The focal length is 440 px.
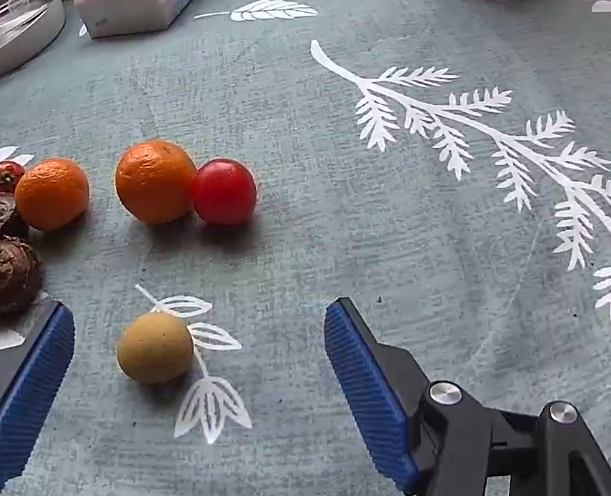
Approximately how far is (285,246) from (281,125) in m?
0.08

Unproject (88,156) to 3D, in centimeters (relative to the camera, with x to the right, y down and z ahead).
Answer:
(-12.9, -5.4, 23.6)

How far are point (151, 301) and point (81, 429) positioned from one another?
0.06 metres

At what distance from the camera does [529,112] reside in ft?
0.70

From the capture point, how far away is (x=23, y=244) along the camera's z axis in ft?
0.60

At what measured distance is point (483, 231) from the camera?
17.4cm

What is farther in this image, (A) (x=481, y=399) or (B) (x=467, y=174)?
(B) (x=467, y=174)

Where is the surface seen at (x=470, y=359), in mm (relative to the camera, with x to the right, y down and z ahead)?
(60, 40, 145)

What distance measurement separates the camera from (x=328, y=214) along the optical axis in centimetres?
19.0

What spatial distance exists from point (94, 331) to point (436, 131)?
7.28 inches

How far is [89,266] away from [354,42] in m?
0.21

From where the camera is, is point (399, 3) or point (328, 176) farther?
point (399, 3)

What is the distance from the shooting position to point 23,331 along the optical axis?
0.17 metres

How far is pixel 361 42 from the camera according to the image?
26.1 cm

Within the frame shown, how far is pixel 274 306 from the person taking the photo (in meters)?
0.17

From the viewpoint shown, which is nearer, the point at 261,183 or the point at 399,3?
the point at 261,183

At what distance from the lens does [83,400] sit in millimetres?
149

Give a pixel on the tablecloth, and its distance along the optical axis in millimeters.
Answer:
(273, 471), 132 millimeters
